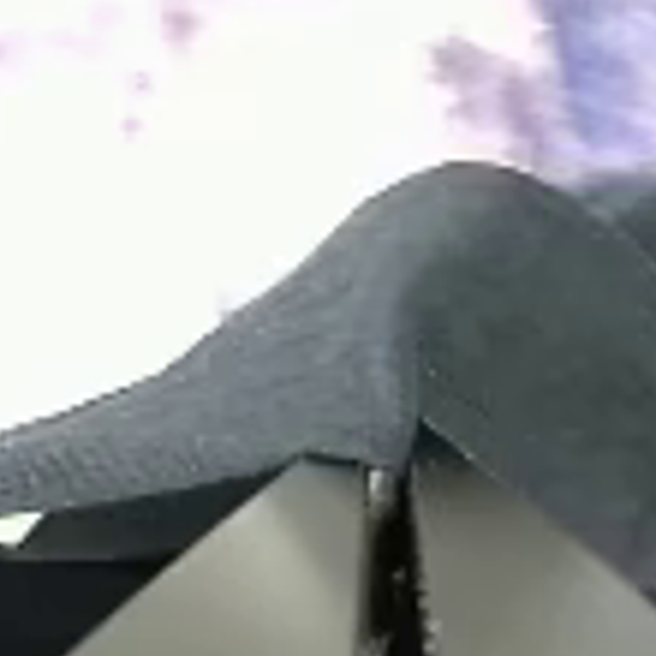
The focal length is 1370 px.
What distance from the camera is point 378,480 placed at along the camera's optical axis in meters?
0.149

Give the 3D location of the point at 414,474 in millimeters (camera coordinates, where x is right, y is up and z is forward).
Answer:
(9, -16, 149)

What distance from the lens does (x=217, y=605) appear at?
115 mm

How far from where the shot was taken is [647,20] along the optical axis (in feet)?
2.345

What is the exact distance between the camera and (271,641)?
10.9 cm

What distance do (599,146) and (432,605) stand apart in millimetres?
610

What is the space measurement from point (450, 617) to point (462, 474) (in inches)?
1.32

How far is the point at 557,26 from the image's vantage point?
2.421 feet

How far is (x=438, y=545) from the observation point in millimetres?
131

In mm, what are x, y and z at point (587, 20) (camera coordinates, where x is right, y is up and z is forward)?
(140, 165, 731)

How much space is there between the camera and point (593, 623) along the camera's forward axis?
113 millimetres

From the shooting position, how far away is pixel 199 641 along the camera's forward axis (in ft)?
0.356

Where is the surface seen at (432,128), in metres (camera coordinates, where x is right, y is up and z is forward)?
(0.058, 0.110, 0.750)

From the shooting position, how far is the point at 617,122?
70.2 centimetres
